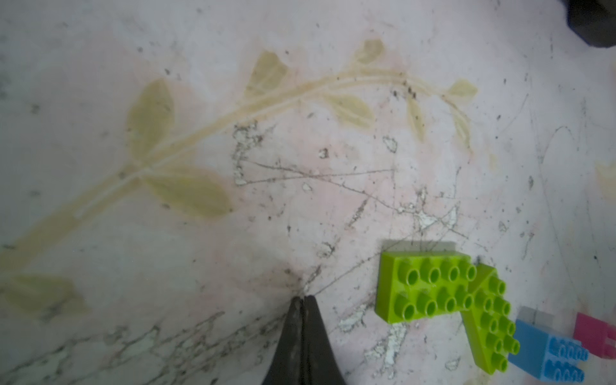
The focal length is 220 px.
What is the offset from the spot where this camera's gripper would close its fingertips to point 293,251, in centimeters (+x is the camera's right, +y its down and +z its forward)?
(-0.5, -2.4, 0.1)

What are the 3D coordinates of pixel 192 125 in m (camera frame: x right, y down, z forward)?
(-0.040, -0.021, 0.079)

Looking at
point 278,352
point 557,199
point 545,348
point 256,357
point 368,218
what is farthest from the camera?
point 557,199

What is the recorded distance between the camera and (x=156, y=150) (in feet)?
0.246

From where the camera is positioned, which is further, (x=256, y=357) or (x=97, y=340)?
(x=256, y=357)

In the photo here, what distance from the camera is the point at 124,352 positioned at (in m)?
0.073

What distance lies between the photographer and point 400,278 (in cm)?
10.8

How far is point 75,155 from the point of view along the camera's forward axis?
0.067 m

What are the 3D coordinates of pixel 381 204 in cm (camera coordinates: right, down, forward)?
(4.2, 0.9, 11.5)

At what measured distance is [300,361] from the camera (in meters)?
0.065

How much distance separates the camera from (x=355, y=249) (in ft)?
0.360

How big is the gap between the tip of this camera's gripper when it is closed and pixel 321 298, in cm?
1.2

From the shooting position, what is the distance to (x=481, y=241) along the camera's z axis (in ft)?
0.501

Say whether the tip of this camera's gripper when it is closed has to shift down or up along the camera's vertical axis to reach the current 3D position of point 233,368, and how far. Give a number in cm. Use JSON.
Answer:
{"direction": "down", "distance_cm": 1.9}

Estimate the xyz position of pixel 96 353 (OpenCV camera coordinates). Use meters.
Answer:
(-0.068, 0.051, 0.071)

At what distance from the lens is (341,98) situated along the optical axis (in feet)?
0.338

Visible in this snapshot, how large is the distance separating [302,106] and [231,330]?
0.092 meters

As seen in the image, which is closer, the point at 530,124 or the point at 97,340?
the point at 97,340

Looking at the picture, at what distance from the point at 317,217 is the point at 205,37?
0.080 metres

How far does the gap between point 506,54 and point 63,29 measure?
242mm

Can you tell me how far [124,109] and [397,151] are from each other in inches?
4.75

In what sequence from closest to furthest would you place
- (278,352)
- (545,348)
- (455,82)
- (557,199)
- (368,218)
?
(278,352) < (368,218) < (455,82) < (545,348) < (557,199)

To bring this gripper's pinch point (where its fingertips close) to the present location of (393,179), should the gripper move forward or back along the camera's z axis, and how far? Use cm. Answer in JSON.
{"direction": "forward", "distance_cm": 2.3}

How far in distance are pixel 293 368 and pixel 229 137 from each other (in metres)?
0.075

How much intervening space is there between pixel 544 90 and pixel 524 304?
6.62 inches

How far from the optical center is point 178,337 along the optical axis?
0.080 m

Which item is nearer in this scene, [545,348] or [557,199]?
[545,348]
